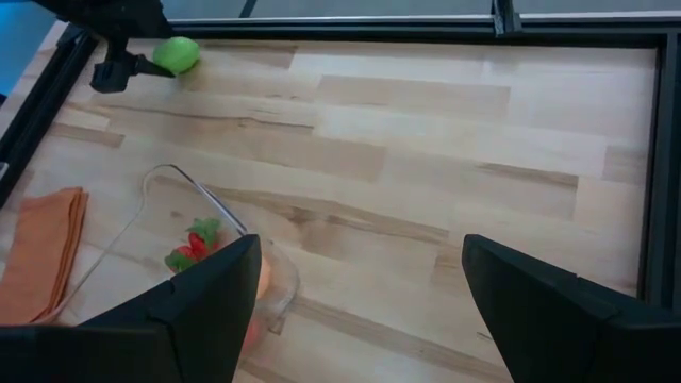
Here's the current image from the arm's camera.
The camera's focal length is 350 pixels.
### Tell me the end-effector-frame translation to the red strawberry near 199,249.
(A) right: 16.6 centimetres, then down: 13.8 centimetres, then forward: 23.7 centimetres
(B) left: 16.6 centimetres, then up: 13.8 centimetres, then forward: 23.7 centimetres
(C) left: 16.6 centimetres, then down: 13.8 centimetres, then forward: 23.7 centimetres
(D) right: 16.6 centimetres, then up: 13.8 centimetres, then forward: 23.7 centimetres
C

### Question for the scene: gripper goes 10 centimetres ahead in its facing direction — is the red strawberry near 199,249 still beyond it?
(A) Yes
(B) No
A

